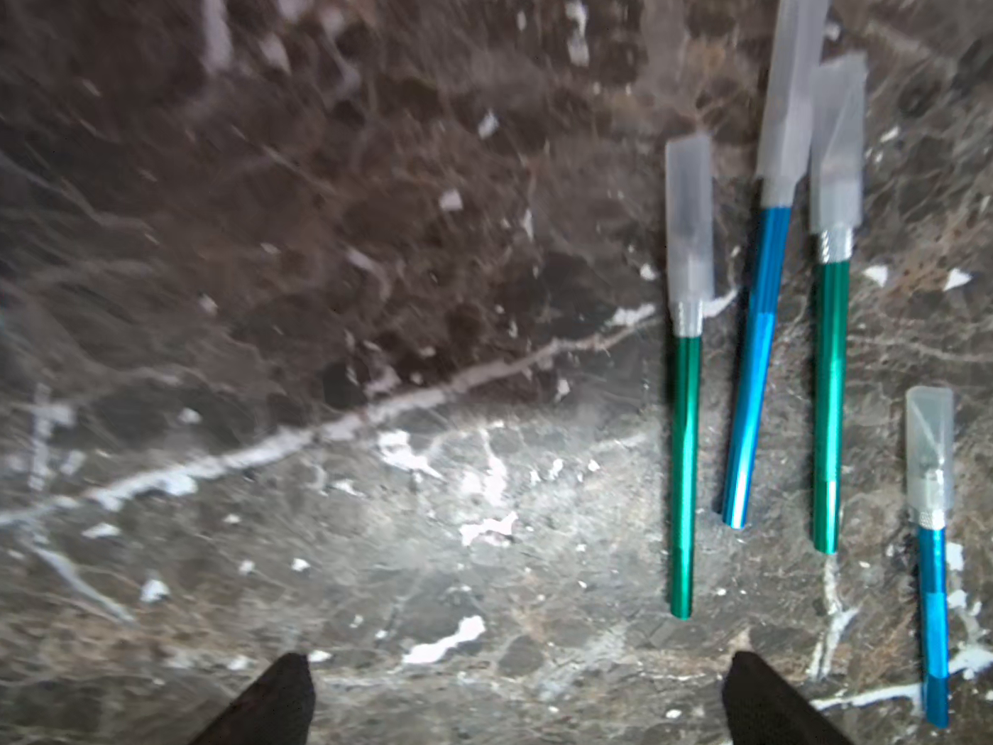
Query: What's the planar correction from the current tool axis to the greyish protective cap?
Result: right 4.8 cm / up 7.3 cm
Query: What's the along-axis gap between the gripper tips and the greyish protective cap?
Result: about 7.6 cm
